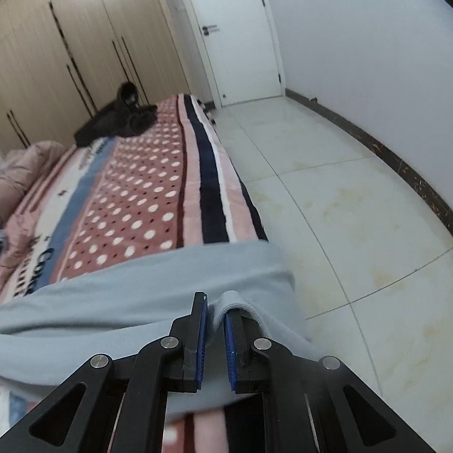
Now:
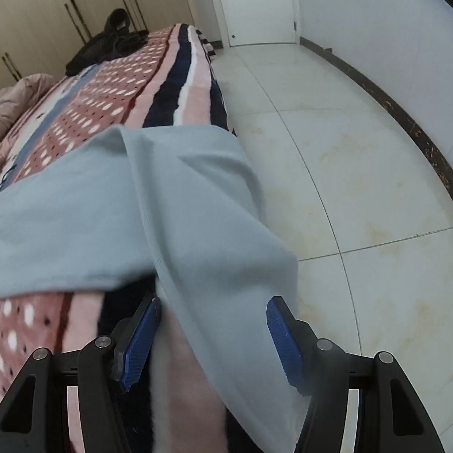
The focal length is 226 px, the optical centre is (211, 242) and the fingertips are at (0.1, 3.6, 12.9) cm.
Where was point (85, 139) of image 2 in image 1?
[146, 247]
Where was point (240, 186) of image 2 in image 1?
[288, 290]
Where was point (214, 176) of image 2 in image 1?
[274, 289]
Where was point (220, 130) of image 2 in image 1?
[267, 245]
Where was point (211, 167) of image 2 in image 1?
[270, 281]
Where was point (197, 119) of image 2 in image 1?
[246, 234]
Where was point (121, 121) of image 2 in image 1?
[178, 231]
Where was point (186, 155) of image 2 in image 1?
[252, 275]
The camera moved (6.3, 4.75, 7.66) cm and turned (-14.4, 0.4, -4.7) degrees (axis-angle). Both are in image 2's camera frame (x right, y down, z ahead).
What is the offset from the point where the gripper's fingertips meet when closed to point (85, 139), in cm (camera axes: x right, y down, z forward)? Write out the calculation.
In image 1: (146, 247)
Lens distortion: too large to triangulate
Depth by eye ≈ 22.7 cm
Right of the camera ≈ -15.8 cm
Down from the camera ≈ -12.8 cm
Offset = (right, down, depth) − fingertips = (-15.8, -12.8, 22.7) − (0.1, 3.6, 12.9) = (-15.9, -16.4, 9.8) cm
Between the fingers? no
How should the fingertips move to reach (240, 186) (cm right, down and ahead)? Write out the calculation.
In image 1: (288, 290)
Lens distortion: too large to triangulate
Depth by eye ≈ 17.1 cm
Right of the camera ≈ 2.3 cm
Down from the camera ≈ -4.4 cm
Offset = (right, down, depth) − fingertips = (2.3, -4.4, 17.1) − (0.1, 3.6, 12.9) = (2.2, -8.0, 4.2) cm
Between the fingers? no
